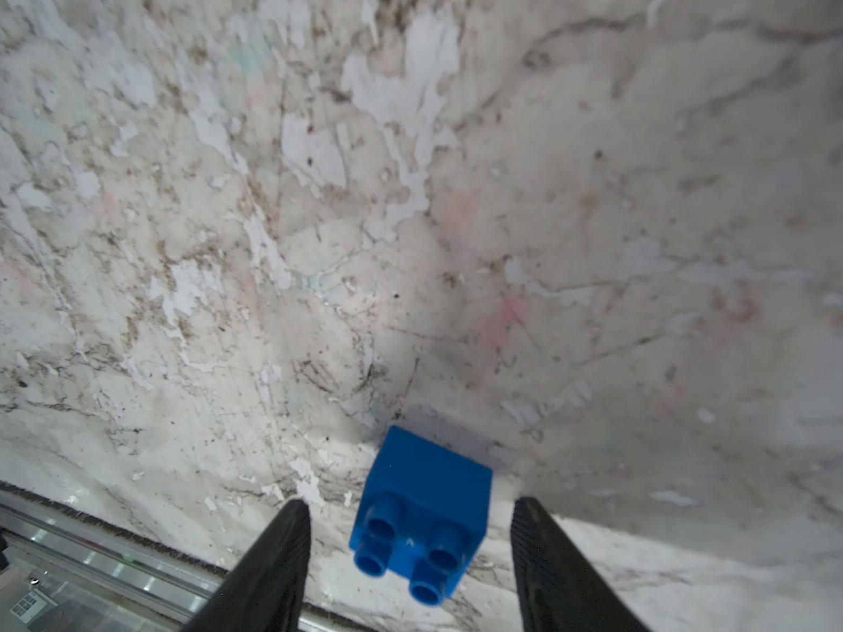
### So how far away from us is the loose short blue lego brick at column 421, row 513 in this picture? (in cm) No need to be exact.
9

